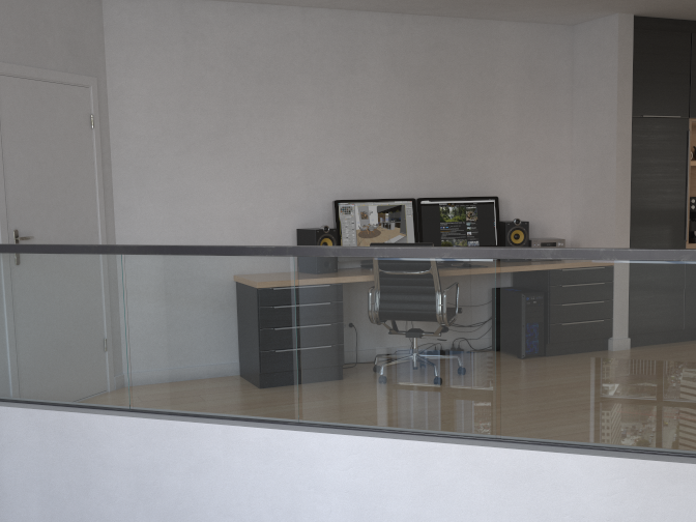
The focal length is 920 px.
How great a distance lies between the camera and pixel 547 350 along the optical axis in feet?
13.4

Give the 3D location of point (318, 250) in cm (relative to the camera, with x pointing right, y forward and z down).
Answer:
(-14, 445, -5)

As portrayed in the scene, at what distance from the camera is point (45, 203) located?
230 inches

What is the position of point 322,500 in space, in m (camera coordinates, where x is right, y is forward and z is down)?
(-0.12, 4.46, 1.18)

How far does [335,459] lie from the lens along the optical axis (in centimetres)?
442

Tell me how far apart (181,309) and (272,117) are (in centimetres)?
246

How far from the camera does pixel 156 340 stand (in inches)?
192

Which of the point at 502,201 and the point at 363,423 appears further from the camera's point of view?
the point at 502,201

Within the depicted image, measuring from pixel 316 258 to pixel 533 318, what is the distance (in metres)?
1.10

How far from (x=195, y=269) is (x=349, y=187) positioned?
102 inches

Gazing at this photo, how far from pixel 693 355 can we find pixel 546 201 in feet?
13.5

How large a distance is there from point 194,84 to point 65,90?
950 mm

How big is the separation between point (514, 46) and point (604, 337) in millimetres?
4199

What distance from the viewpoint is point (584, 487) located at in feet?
13.0

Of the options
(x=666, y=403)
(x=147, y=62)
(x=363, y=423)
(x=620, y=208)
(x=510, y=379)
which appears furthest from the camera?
(x=620, y=208)

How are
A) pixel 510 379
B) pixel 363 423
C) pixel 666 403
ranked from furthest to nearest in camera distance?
pixel 363 423, pixel 510 379, pixel 666 403

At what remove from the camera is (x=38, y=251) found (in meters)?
5.09

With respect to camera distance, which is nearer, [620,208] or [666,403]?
[666,403]

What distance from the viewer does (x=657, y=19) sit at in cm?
746

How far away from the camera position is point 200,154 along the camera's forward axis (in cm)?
668

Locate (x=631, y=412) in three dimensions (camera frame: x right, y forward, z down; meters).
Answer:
(1.24, 3.95, 0.67)

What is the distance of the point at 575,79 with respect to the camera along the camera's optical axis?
307 inches

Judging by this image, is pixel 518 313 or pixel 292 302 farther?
pixel 292 302
